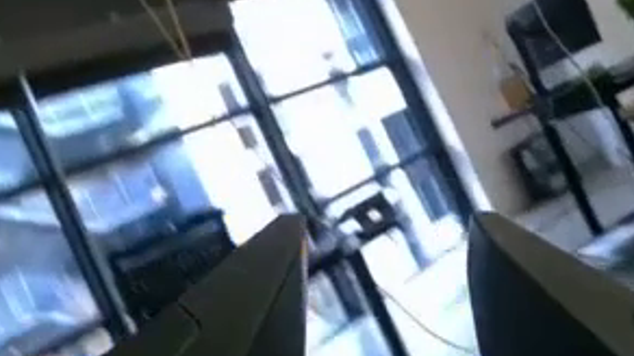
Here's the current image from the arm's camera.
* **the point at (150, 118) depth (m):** 4.0
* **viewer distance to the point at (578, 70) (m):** 3.4
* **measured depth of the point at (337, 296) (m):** 4.5
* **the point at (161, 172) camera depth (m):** 4.1
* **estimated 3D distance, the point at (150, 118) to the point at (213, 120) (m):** 0.4
